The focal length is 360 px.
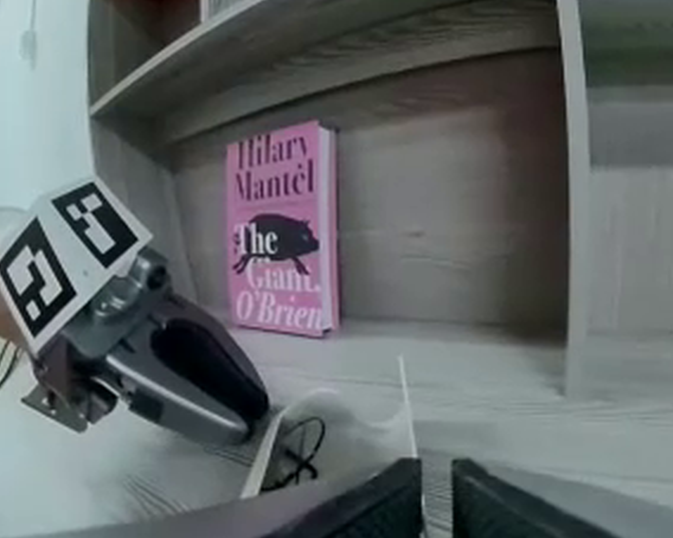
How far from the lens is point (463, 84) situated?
32.1 centimetres

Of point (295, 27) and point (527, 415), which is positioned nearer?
point (527, 415)

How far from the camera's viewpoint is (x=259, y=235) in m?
0.462

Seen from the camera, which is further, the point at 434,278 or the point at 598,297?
the point at 434,278

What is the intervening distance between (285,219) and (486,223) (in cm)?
23.2

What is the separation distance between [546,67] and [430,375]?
0.305 m

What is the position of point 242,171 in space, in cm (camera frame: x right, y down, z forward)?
(-12.4, -12.5, 47.2)

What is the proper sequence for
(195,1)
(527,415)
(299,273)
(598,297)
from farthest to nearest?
(195,1) > (299,273) > (598,297) > (527,415)

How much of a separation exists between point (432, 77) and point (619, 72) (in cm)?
18.3

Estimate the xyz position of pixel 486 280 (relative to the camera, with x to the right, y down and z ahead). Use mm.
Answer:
(158, 12, 355)

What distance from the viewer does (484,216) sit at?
0.342 metres

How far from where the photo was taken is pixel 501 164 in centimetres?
31.9

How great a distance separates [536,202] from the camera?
0.306 meters

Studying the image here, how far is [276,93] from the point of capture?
441 millimetres

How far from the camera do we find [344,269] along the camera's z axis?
0.459m

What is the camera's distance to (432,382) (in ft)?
0.928

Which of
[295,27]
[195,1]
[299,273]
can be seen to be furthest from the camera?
[195,1]

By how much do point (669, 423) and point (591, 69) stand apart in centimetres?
30.4

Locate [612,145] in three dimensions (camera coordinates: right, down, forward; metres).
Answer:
(0.241, -0.118, 0.252)

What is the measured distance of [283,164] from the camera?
42.9 cm

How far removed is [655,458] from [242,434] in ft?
0.848

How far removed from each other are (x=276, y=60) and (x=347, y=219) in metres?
0.217

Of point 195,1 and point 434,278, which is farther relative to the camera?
point 195,1
